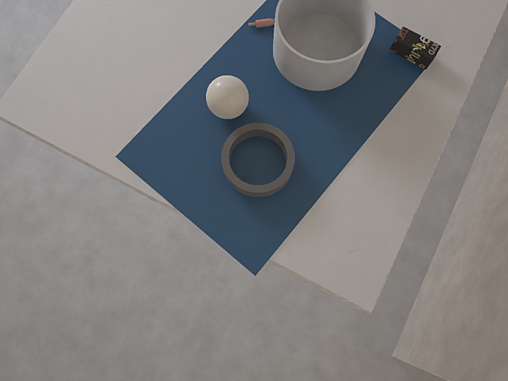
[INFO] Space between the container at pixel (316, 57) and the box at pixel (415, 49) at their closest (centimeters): 4
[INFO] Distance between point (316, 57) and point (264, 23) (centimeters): 9
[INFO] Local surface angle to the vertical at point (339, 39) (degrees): 90
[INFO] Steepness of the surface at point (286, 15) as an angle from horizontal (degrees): 90
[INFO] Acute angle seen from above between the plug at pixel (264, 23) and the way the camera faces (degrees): 81
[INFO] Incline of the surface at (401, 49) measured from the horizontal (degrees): 90
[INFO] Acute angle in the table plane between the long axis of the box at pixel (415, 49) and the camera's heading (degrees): 58
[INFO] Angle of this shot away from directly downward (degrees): 14
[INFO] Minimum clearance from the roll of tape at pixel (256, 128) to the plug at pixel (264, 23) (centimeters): 16
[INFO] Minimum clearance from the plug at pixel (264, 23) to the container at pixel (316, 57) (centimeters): 1
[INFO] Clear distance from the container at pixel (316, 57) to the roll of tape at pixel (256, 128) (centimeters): 8
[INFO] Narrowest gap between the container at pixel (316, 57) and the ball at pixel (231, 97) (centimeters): 6
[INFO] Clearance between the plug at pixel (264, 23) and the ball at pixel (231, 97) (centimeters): 10
